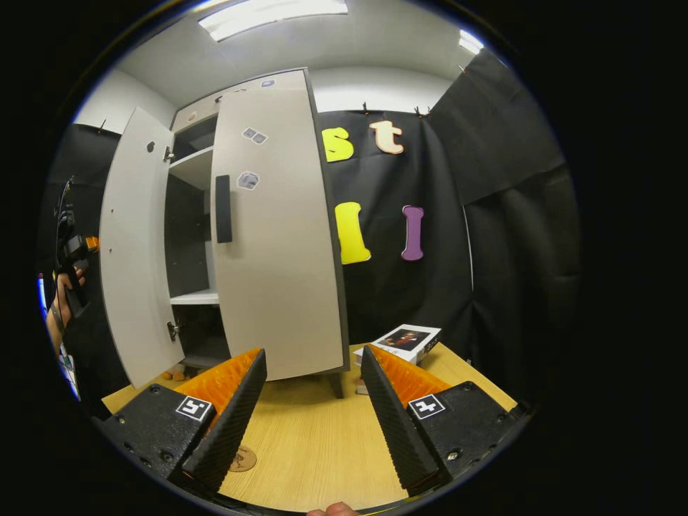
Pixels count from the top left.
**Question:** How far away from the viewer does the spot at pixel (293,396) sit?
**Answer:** 43.5 cm

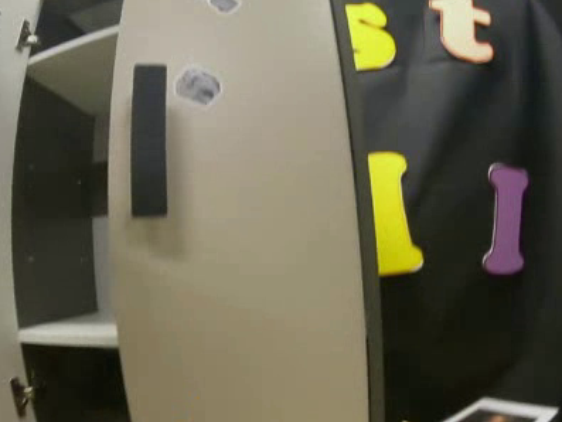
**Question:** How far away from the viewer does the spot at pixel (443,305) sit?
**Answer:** 84.2 cm

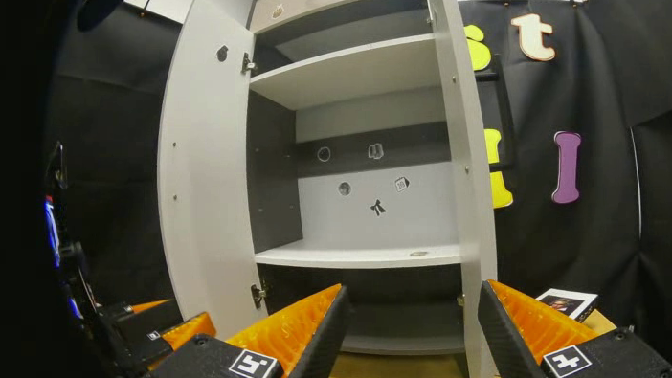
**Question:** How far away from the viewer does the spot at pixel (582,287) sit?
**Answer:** 68.2 cm

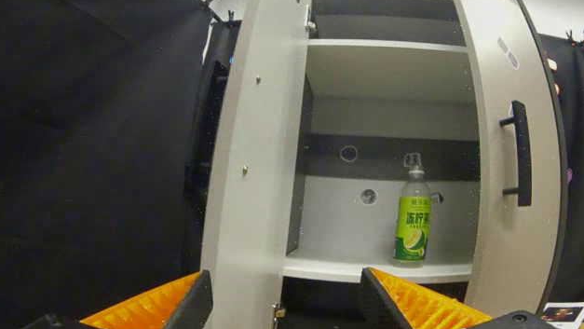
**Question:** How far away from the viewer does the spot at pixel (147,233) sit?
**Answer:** 98.7 cm

